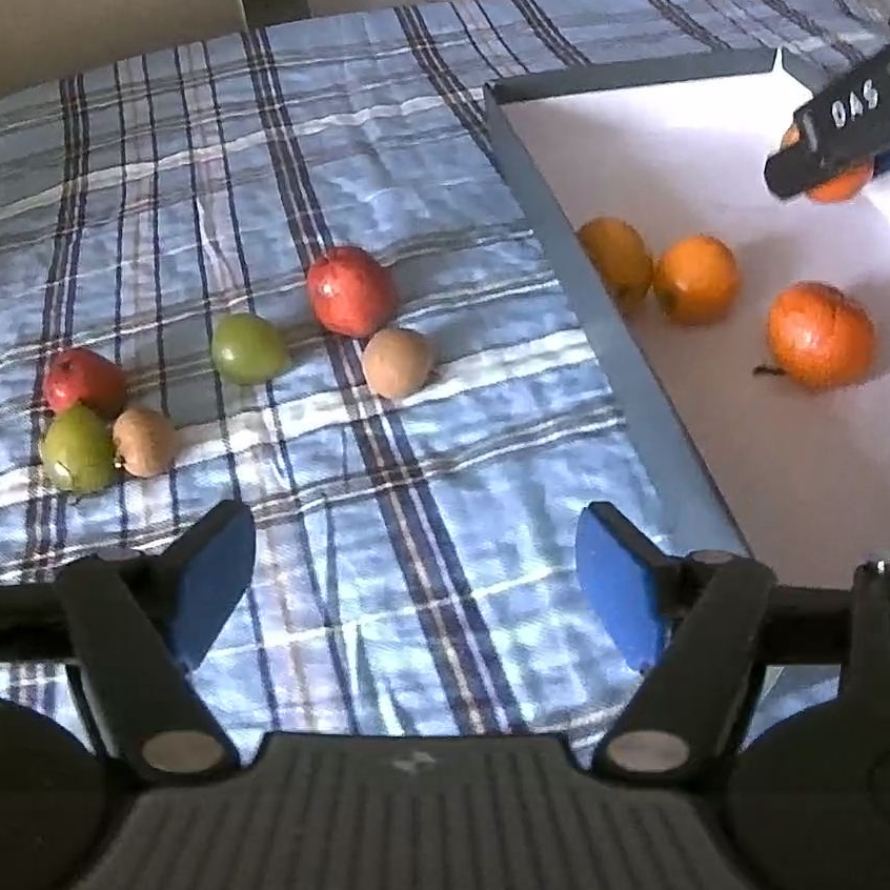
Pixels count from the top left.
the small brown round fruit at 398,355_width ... 1.0 inches
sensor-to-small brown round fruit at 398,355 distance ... 10.8 inches
